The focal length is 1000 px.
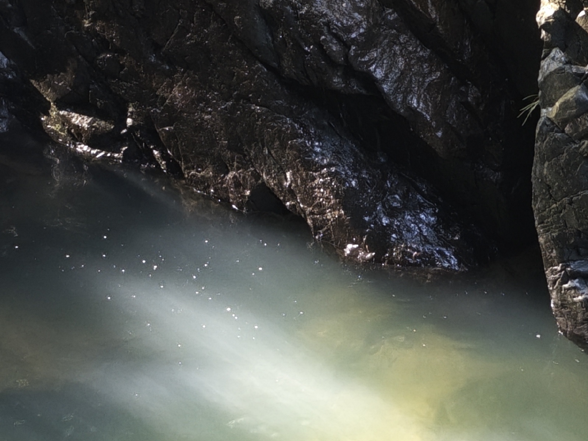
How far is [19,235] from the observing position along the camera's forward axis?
11.3 m

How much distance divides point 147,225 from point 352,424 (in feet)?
15.2

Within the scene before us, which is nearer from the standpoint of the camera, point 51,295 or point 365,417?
point 365,417

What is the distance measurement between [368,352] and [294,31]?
134 inches

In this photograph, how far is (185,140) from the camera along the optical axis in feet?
39.8

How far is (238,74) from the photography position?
36.2 feet

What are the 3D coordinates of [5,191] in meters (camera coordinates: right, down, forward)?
(-3.63, -0.35, 12.53)

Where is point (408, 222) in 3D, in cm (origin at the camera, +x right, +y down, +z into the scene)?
(119, 3, 1051)

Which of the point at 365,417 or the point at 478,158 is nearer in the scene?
the point at 365,417

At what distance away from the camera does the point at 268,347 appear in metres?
9.02

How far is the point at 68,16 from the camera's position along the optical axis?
12610 mm

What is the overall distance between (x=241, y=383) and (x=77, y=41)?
241 inches

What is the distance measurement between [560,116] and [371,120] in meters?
2.74

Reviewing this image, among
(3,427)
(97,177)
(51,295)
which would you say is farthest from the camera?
(97,177)

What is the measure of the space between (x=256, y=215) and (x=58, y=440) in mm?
4617

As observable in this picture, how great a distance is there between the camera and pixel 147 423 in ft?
25.7

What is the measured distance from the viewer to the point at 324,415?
7.96 meters

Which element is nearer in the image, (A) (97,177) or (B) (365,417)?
(B) (365,417)

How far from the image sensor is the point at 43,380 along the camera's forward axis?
8.38 m

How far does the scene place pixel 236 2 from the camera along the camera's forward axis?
413 inches

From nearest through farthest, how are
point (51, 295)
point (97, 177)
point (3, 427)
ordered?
point (3, 427), point (51, 295), point (97, 177)

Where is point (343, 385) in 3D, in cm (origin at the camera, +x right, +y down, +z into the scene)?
(42, 140, 838)

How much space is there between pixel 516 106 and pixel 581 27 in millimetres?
2157
